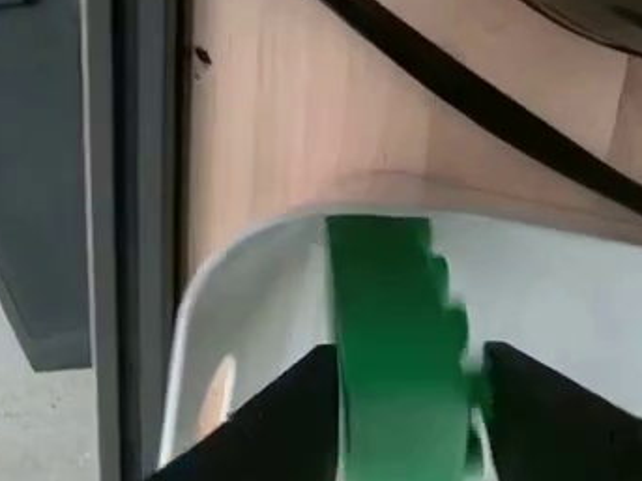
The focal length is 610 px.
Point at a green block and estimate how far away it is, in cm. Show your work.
Location: (399, 373)
Endpoints: (338, 372), (469, 364)
Size in the image = √((469 − 338)² + (372 − 364)²) = 131 px
Real size ≈ 1.9 cm
Depth = focal length × real size / size in the image = 610 × 1.9 / 131 = 8.8 cm
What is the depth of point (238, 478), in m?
0.061
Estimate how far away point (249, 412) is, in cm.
7.7
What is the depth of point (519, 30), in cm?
15.0
